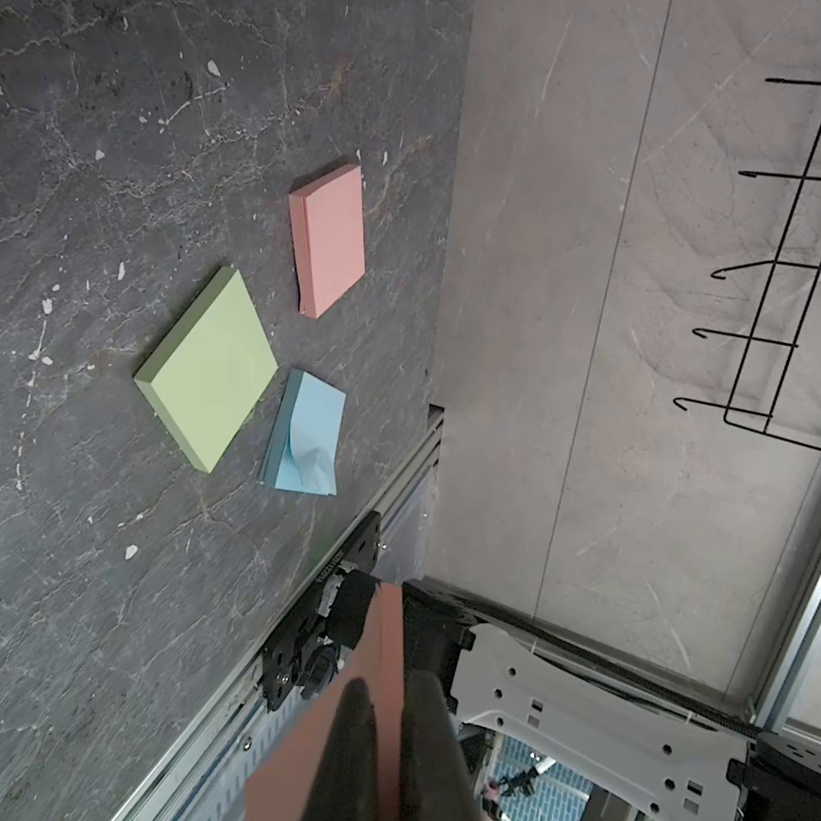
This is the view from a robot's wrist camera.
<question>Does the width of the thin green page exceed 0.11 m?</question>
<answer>no</answer>
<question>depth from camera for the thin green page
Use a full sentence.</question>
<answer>Seen from the camera, the thin green page lies at a depth of 0.304 m.</answer>
